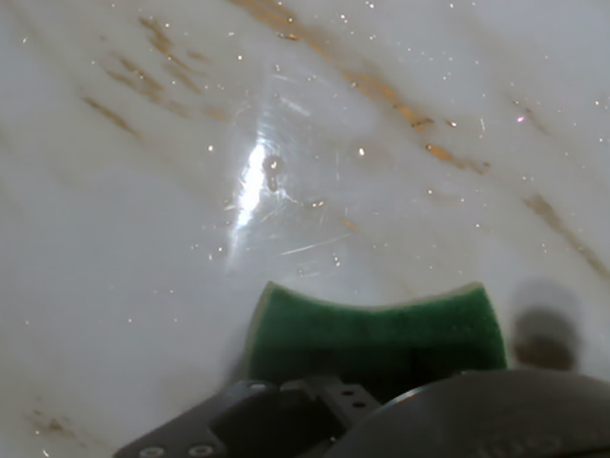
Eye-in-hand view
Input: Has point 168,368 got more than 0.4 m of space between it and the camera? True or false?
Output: false
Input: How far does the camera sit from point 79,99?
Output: 23.1 cm
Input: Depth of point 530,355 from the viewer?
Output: 23.5 cm
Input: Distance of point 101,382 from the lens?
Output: 22.4 cm
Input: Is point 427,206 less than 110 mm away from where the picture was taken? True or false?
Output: false
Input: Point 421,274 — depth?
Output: 23.5 cm
